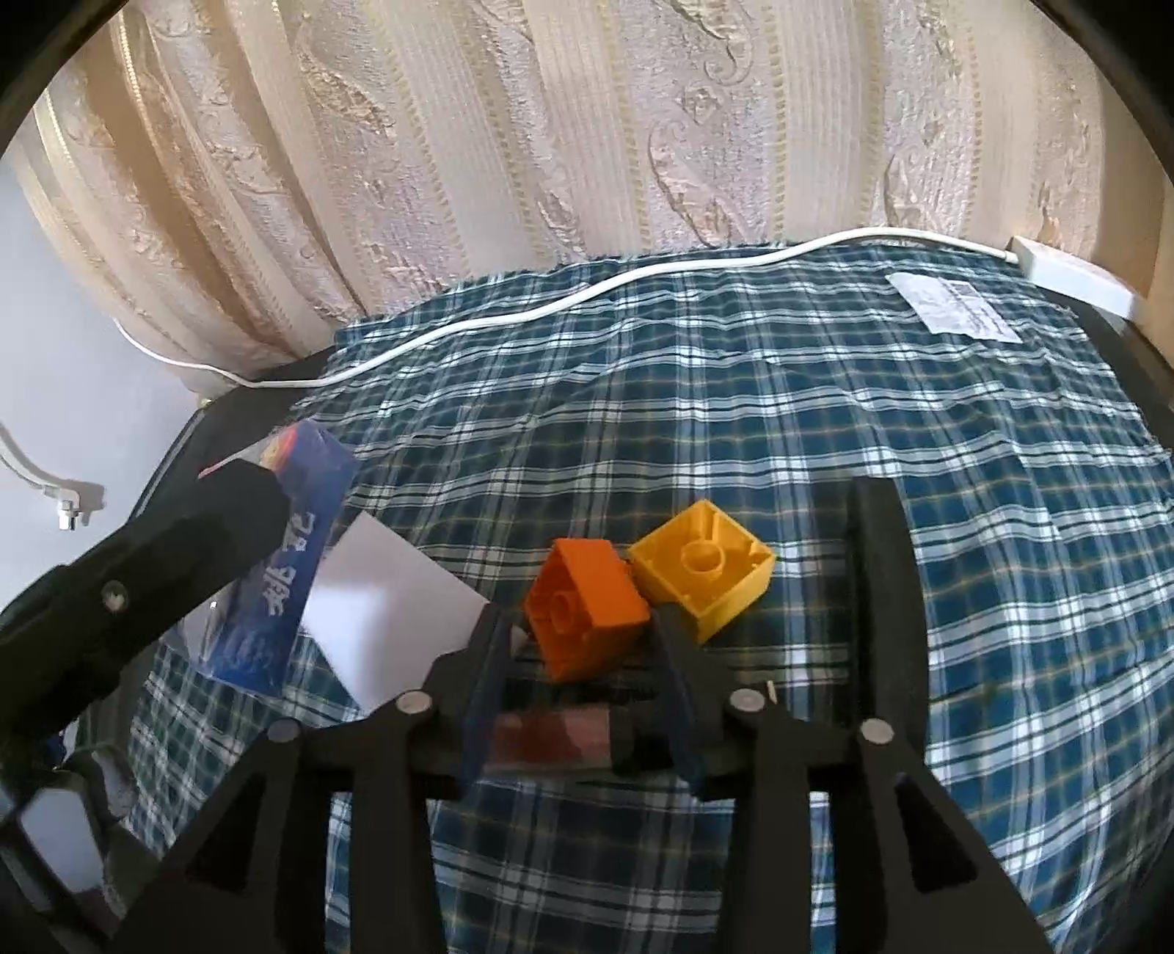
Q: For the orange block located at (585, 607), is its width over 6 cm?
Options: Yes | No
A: No
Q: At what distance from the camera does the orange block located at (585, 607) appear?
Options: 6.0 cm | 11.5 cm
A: 11.5 cm
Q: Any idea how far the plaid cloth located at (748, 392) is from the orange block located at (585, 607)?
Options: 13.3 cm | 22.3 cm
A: 13.3 cm
